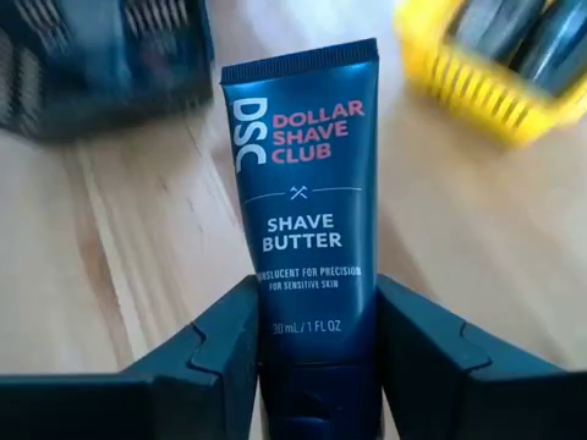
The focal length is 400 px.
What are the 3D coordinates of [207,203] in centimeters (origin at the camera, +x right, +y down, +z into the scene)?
(-5.7, -1.1, 25.8)

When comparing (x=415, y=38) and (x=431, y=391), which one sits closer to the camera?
(x=431, y=391)

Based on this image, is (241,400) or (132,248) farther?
(132,248)

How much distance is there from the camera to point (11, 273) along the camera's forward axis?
0.254 metres

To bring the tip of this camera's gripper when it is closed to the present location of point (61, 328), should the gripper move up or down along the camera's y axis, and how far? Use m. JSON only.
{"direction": "down", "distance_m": 0.049}

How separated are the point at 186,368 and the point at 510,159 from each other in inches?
9.92

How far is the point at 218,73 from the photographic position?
0.959 ft

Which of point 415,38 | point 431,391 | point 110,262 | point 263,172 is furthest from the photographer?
point 110,262

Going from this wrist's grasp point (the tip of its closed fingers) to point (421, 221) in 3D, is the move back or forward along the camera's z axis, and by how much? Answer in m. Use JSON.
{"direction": "forward", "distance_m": 0.132}

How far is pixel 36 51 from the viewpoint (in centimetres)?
29.2

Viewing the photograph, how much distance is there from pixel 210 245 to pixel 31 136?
0.476ft

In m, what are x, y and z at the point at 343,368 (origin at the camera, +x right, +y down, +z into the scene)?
(0.011, 0.032, 0.085)

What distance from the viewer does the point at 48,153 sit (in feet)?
0.930

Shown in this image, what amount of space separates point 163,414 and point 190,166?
0.805ft

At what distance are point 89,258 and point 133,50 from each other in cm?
15.3

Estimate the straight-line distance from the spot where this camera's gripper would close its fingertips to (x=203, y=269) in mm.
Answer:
149

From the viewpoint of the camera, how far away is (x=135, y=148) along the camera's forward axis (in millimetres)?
278

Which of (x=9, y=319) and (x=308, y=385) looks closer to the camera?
(x=308, y=385)

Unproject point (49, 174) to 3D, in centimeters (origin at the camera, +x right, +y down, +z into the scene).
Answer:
(-17.6, -3.3, 27.7)

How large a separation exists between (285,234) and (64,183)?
0.248m

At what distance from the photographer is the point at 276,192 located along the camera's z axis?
88 millimetres

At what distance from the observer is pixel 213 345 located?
0.213 ft

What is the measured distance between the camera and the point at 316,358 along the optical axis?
8.6 centimetres

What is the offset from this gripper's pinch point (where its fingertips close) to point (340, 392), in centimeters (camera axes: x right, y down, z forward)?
(0.3, 1.9, -2.4)

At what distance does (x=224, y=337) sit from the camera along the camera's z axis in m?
0.068

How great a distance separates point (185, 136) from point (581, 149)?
258 millimetres

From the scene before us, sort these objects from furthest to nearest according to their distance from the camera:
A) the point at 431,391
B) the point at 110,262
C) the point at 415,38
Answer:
the point at 110,262, the point at 415,38, the point at 431,391
